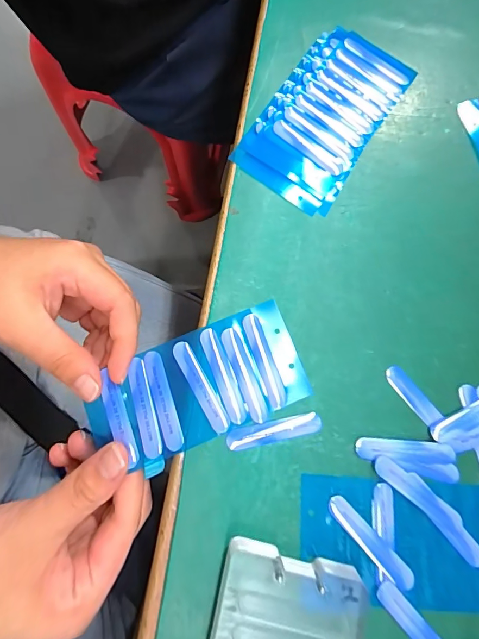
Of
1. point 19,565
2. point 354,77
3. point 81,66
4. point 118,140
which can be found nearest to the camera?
point 19,565

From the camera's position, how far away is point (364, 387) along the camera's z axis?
0.759 ft

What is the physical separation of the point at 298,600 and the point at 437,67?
31.9cm

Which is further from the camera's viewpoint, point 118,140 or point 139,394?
point 118,140

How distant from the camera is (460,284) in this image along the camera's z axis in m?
0.238

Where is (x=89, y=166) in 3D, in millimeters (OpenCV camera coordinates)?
(-390, -404, 905)

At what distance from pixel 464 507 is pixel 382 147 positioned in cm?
20.4

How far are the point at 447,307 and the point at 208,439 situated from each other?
0.512 ft

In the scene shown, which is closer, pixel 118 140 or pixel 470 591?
pixel 470 591

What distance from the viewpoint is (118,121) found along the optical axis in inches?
36.11

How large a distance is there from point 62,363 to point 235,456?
0.103 m

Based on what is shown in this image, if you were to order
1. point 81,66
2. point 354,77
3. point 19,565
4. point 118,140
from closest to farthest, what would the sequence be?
point 19,565 → point 354,77 → point 81,66 → point 118,140

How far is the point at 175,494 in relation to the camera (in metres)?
0.226

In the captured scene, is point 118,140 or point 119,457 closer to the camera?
point 119,457

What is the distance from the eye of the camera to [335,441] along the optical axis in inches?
9.07

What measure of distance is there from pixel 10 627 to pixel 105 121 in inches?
39.70

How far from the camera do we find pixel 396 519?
23.3 cm

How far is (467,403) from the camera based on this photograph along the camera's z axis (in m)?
0.234

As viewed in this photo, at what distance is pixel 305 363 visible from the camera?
22.8 centimetres

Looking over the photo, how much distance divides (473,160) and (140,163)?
0.906 m

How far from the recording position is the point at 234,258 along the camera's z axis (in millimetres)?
224

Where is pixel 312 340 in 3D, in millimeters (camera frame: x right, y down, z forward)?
(41, 7, 229)

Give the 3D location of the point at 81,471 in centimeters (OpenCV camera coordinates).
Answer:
(-8.0, 7.0, 21.4)
